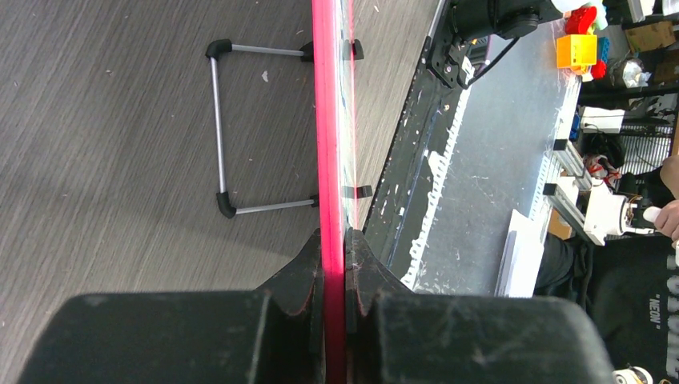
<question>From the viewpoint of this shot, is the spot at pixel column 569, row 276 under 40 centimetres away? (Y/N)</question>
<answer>N</answer>
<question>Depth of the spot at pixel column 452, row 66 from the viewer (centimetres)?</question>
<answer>I'd estimate 51.8 centimetres.</answer>
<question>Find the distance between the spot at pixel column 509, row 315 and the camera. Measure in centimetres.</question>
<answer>3.3 centimetres from the camera.</answer>
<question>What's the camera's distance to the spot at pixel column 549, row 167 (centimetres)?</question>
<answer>About 80.5 centimetres.</answer>
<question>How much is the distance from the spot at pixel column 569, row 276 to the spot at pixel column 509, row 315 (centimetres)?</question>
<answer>That's roughly 124.8 centimetres.</answer>
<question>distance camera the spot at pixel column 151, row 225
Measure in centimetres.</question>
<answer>I'd say 28.5 centimetres.</answer>
